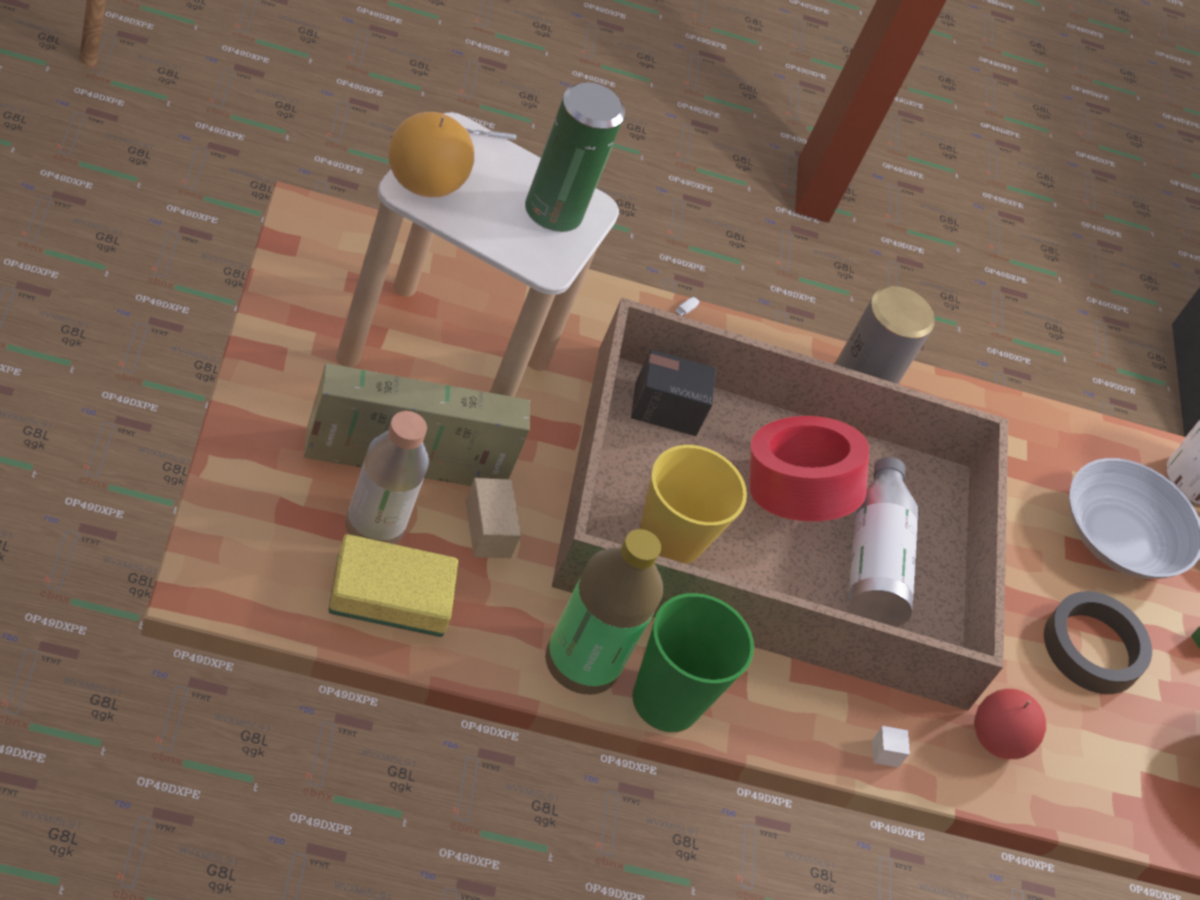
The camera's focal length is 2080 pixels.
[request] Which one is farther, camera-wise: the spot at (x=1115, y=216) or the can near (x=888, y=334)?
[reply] spot at (x=1115, y=216)
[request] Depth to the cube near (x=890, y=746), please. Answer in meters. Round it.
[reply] 1.8
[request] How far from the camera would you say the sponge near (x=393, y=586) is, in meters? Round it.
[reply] 1.8
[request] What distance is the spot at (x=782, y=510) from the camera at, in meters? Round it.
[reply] 1.9
